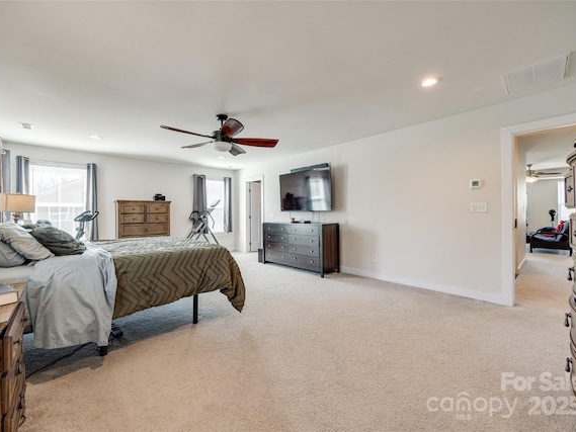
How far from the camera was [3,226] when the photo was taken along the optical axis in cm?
191

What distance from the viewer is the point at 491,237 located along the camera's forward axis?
335cm

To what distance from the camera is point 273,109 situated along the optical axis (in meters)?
3.30

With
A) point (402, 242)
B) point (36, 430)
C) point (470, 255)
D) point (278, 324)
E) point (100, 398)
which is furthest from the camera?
point (402, 242)

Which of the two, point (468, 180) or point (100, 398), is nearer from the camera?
point (100, 398)

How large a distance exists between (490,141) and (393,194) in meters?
1.37

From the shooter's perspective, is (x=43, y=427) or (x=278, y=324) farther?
(x=278, y=324)

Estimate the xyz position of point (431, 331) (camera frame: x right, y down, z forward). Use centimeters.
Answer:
(134, 107, 255)

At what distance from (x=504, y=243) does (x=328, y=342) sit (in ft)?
8.22

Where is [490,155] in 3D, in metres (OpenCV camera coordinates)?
(2.47, -0.74, 3.36)

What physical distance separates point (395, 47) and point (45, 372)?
351 centimetres

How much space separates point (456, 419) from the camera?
4.89 ft

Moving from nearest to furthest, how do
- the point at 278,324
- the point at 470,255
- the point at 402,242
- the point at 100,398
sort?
the point at 100,398 → the point at 278,324 → the point at 470,255 → the point at 402,242

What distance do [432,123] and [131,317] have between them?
4.55 m

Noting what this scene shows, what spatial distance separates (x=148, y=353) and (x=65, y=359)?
23.8 inches

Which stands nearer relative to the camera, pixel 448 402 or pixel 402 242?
pixel 448 402

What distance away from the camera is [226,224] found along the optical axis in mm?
7610

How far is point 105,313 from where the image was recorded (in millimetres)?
2001

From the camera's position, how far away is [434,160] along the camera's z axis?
12.6ft

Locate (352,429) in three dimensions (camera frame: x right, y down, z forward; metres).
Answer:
(0.33, 1.10, 1.40)

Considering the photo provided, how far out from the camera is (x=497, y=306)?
126 inches

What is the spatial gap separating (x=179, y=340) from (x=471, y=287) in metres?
3.50

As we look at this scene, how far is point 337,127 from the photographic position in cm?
407
